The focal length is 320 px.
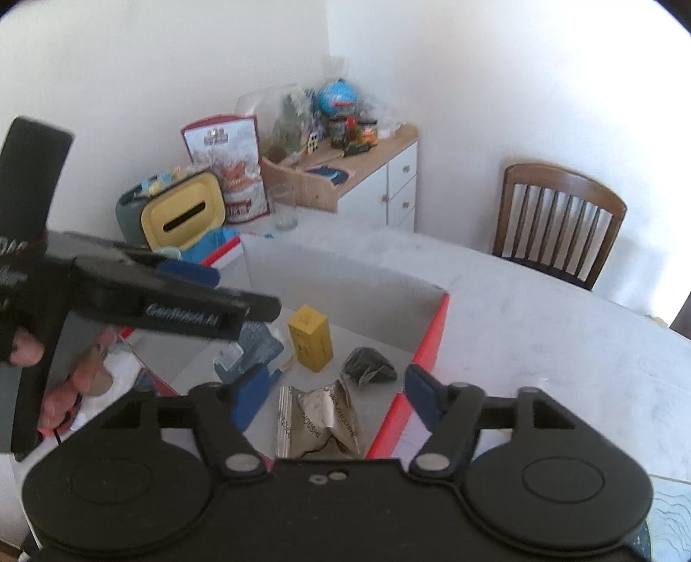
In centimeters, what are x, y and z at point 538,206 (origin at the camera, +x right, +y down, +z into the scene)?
(66.3, -29.3, 89.2)

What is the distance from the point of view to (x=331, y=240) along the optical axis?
578mm

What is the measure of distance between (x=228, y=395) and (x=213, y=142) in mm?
600

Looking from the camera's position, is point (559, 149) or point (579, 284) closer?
point (559, 149)

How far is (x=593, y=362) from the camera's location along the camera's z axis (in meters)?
0.327

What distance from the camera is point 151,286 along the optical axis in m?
0.118

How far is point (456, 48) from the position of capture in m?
0.757

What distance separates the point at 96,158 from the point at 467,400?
72.9 cm

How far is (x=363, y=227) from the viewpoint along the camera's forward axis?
1.981 ft

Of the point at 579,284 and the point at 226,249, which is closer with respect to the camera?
the point at 226,249

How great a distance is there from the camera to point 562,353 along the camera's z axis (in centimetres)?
34.7

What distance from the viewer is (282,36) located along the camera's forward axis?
29.69 inches

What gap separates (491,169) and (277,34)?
0.840 m

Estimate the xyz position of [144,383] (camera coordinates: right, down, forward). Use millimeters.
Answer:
(-255, 116, 358)

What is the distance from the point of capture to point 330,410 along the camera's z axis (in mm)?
279

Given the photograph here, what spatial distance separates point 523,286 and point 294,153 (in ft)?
2.138

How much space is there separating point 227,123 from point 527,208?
93.4 centimetres

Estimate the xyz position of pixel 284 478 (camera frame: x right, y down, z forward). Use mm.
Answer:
(-10, 34, 53)

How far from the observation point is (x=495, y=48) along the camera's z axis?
69.3 cm

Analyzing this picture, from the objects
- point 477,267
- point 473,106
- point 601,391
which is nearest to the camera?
point 601,391

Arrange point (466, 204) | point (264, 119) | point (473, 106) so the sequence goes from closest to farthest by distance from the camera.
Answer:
point (264, 119)
point (473, 106)
point (466, 204)

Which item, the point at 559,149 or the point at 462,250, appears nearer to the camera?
the point at 462,250

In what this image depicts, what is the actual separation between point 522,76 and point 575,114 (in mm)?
207
